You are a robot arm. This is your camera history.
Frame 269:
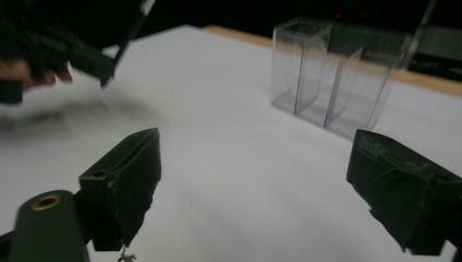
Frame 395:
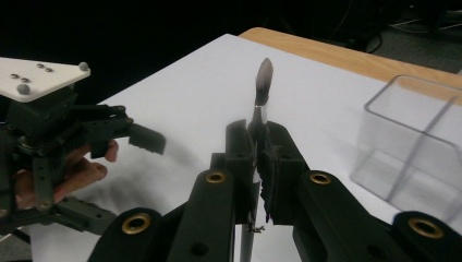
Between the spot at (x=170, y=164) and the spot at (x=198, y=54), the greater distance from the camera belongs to the spot at (x=198, y=54).
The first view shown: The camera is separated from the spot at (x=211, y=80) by 0.402 meters.
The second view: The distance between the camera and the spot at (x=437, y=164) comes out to 0.169 meters.
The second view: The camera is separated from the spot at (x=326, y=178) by 0.069 meters.
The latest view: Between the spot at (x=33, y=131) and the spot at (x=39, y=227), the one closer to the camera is the spot at (x=33, y=131).
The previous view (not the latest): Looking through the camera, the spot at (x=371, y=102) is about 0.233 meters away.
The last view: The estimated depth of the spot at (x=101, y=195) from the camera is 0.313 meters.
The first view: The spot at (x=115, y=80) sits 0.425 meters from the camera.
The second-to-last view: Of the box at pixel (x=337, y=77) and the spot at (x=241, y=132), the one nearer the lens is the box at pixel (x=337, y=77).
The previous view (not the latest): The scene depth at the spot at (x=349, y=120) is 0.258 meters.
